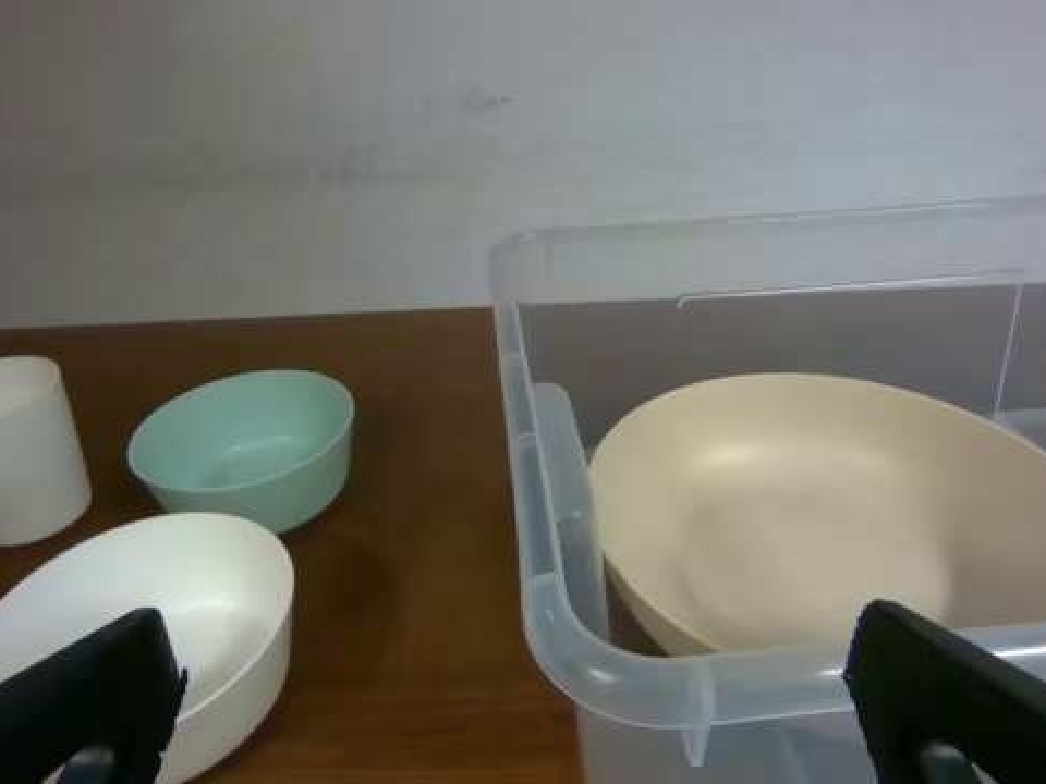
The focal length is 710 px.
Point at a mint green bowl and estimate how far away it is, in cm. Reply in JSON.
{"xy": [240, 449], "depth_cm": 43.1}
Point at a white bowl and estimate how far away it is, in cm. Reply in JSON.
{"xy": [192, 565], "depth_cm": 31.5}
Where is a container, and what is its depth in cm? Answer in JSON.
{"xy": [1020, 303], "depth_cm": 38.7}
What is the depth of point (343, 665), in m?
0.301
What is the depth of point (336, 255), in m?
0.613
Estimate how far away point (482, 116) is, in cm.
55.6
